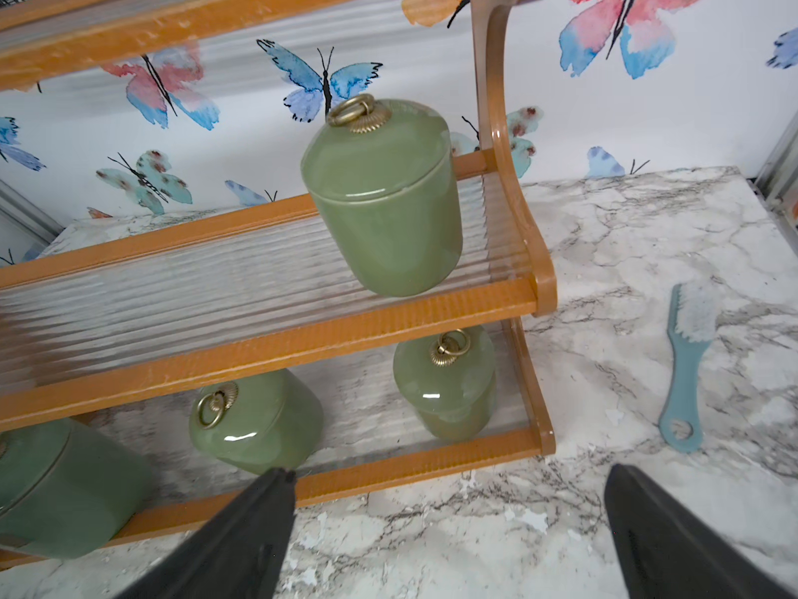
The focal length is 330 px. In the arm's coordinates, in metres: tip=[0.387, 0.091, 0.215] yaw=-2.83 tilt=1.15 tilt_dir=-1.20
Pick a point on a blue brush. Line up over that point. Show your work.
Blue brush: at (694, 308)
Where the gripper would land: (480, 551)
Error right in the image ~ 0.219 m
Error up in the image ~ 0.178 m
Image right, in the arm's axes = (cos(yaw), sin(yaw)) = (cos(-2.83), sin(-2.83)) = (-0.952, -0.307)
Image up, in the arm's axes = (-sin(yaw), cos(yaw)) = (0.307, -0.952)
Move = error right * image right + error up * image up = 0.219 * (-0.952, -0.307) + 0.178 * (0.307, -0.952) = (-0.154, -0.237) m
Target = tip + move = (0.387, 0.091) + (-0.154, -0.237) = (0.233, -0.146) m
Distance to move = sqrt((-0.154)**2 + (-0.237)**2) = 0.283 m
Lined up before the move (within 0.02 m)? 0.283 >= 0.02, so no
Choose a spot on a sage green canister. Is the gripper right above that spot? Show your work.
Sage green canister: at (55, 485)
Where the gripper would land: (480, 551)
Error right in the image ~ -0.288 m
Error up in the image ~ 0.030 m
Image right, in the arm's axes = (cos(yaw), sin(yaw)) = (cos(-2.83), sin(-2.83)) = (-0.952, -0.307)
Image up, in the arm's axes = (-sin(yaw), cos(yaw)) = (0.307, -0.952)
Move = error right * image right + error up * image up = -0.288 * (-0.952, -0.307) + 0.030 * (0.307, -0.952) = (0.283, 0.060) m
Target = tip + move = (0.387, 0.091) + (0.283, 0.060) = (0.670, 0.151) m
Distance to move = sqrt(0.283**2 + 0.060**2) = 0.289 m
Lined up (within 0.02 m)? 0.289 >= 0.02, so no
